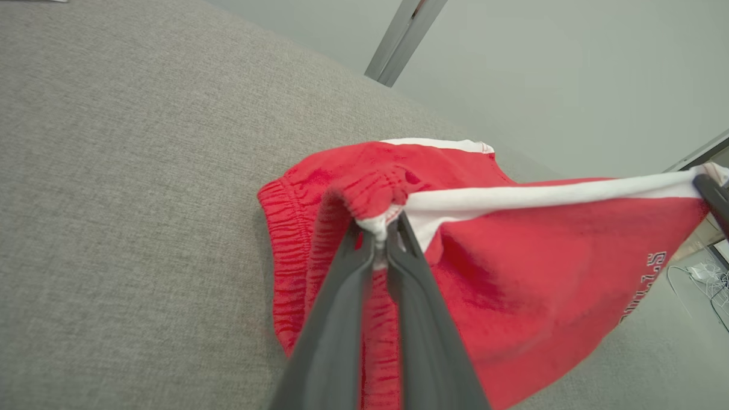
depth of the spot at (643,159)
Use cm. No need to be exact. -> 88 cm.
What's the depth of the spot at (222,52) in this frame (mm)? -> 249 mm.
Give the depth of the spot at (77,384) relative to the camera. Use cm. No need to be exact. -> 10 cm.
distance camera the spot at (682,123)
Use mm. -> 784 mm.
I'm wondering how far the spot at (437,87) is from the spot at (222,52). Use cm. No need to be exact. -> 56 cm.
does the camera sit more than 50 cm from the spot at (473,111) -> Yes.
